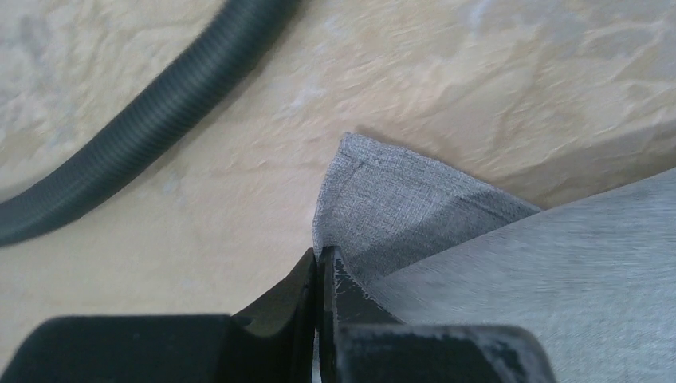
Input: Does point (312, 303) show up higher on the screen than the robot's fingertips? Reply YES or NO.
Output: NO
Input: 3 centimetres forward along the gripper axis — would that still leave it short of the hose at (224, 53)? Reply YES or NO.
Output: YES
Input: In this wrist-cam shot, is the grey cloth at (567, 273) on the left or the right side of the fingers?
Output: right
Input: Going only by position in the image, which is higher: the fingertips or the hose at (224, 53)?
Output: the hose at (224, 53)
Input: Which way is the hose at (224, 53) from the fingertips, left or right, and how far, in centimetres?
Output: left: 4.0
